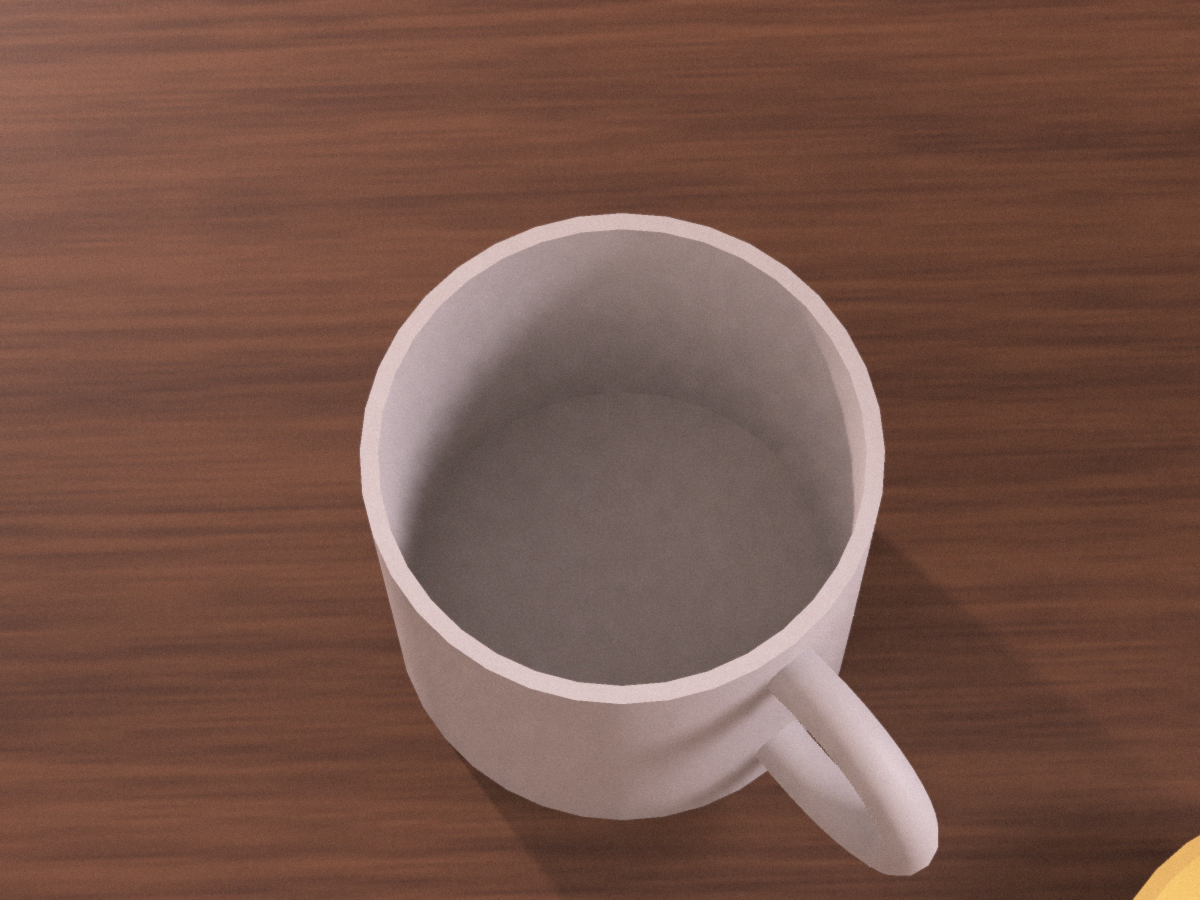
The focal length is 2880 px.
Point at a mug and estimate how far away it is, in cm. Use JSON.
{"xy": [638, 529], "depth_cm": 54.9}
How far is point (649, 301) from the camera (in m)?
0.52
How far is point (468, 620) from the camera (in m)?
0.54
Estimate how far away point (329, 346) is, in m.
0.57
